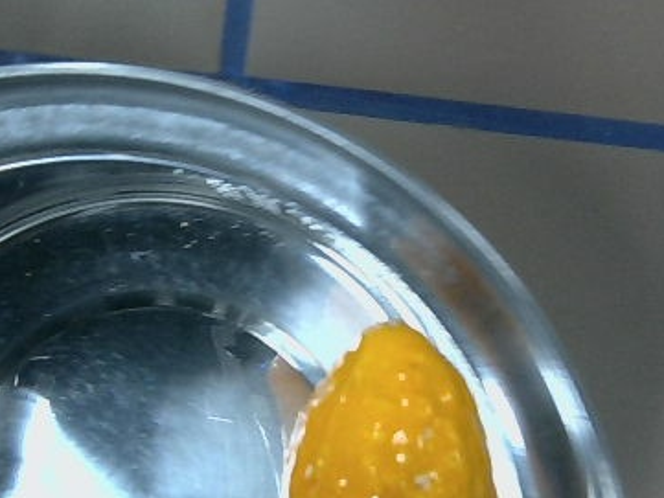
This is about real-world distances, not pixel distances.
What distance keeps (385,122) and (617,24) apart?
9.4 cm

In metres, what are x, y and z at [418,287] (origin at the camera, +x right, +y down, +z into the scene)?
(0.020, 0.009, 0.199)

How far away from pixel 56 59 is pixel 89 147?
0.13 metres

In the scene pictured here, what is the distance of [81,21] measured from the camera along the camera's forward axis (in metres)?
0.32

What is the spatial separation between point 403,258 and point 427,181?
0.13 metres

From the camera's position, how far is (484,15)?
12.60 inches

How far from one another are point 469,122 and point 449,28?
0.117 feet

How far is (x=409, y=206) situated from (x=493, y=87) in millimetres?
143

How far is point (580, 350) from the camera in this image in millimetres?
320

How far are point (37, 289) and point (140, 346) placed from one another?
0.04 meters

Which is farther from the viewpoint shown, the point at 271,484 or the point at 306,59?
the point at 306,59

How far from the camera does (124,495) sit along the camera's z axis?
28.2 cm

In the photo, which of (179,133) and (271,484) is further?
(271,484)

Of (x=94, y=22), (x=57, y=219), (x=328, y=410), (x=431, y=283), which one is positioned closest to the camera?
(x=328, y=410)

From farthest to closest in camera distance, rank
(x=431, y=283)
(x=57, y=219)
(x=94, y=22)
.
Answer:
1. (x=94, y=22)
2. (x=57, y=219)
3. (x=431, y=283)

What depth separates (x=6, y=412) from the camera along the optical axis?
28.0 cm

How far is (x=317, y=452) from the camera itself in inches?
5.69

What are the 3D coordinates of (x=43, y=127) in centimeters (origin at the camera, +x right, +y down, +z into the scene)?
(-6.7, -2.8, 19.9)

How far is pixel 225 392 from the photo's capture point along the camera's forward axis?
28.1cm

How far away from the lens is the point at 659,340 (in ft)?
1.05

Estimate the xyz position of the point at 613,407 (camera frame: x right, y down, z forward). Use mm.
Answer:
(106, 60, 320)

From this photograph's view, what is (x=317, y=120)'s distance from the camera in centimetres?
32.0
